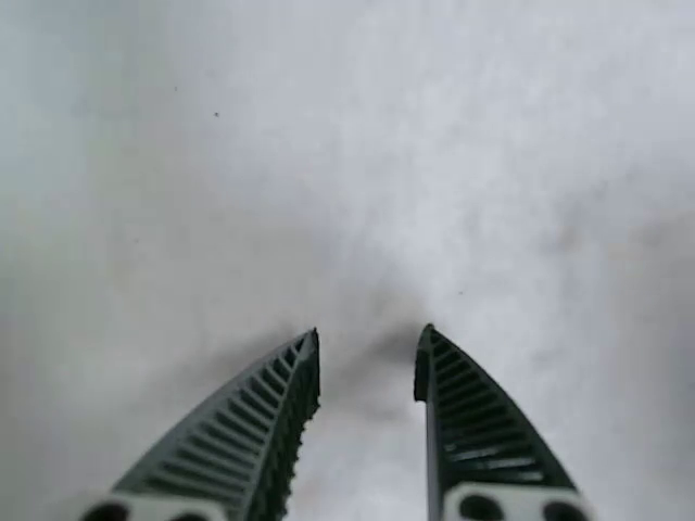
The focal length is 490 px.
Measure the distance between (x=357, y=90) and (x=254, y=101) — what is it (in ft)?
0.089

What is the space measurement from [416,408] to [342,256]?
0.045 meters

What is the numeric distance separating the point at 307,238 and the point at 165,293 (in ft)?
0.138

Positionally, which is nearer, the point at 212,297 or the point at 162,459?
the point at 162,459

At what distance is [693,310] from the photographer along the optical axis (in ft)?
0.402

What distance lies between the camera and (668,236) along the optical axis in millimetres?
122

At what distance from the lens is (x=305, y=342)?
125 millimetres

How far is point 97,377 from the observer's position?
137 mm

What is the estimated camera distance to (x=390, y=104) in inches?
4.98

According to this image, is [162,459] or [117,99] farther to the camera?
[117,99]

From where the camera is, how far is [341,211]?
129mm

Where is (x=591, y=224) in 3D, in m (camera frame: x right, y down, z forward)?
(0.062, -0.009, 0.125)

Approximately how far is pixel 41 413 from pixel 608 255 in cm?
15.8

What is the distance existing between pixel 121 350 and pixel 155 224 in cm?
3.6

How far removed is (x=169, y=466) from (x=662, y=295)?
12.0 cm

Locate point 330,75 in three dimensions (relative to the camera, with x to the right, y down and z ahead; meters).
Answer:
(-0.004, -0.048, 0.127)

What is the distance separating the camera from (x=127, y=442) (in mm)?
137

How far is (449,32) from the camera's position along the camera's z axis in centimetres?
12.4

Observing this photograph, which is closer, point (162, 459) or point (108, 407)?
point (162, 459)

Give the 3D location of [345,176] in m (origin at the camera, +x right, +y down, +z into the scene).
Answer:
(0.000, -0.022, 0.128)

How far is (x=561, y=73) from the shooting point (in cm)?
12.3
